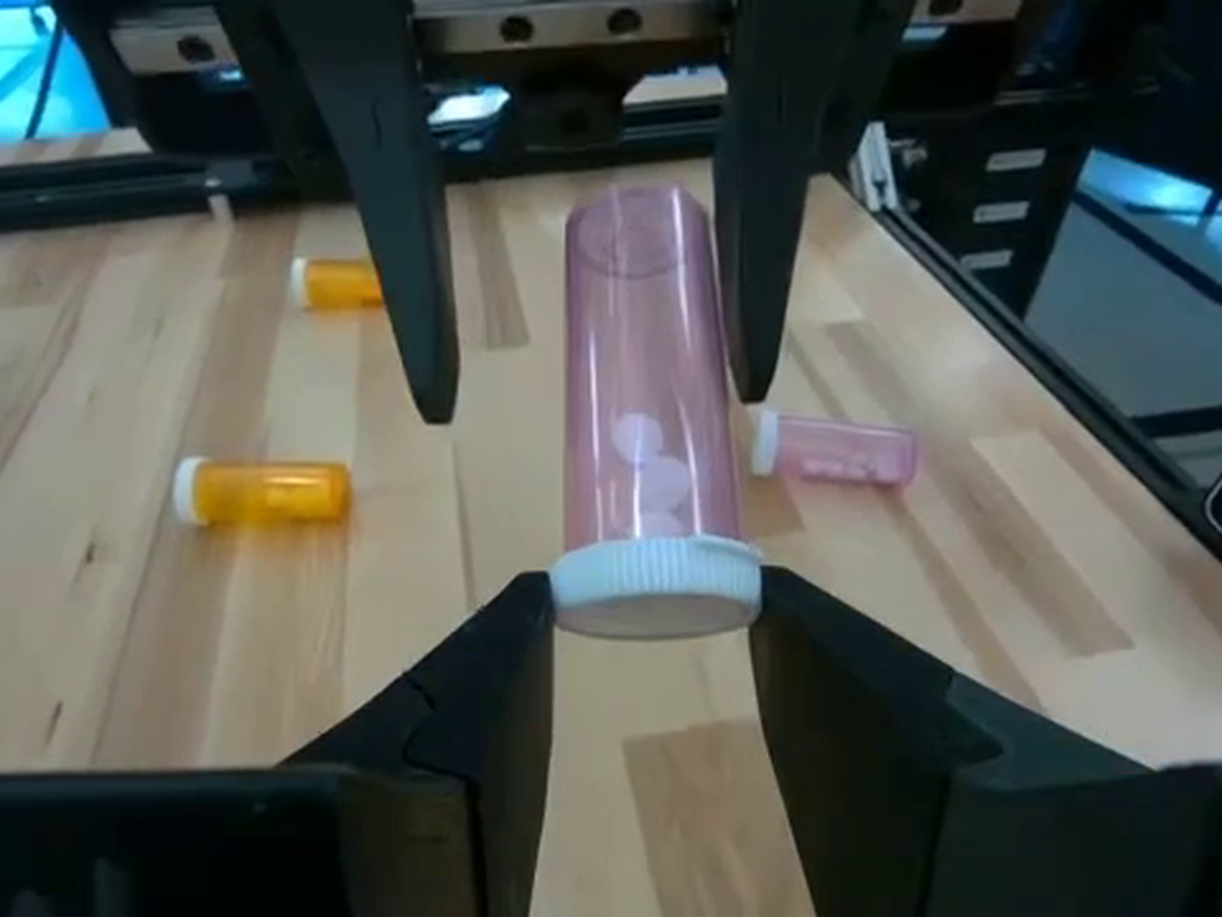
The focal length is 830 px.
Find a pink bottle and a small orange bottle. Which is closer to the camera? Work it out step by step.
Pink bottle: at (658, 571), depth ≈ 9.3 cm
Small orange bottle: at (278, 492), depth ≈ 32.5 cm
Comparison: 9.3 < 32.5
Answer: pink bottle
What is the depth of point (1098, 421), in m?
0.363
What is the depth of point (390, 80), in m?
0.128
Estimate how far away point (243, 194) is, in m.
0.551
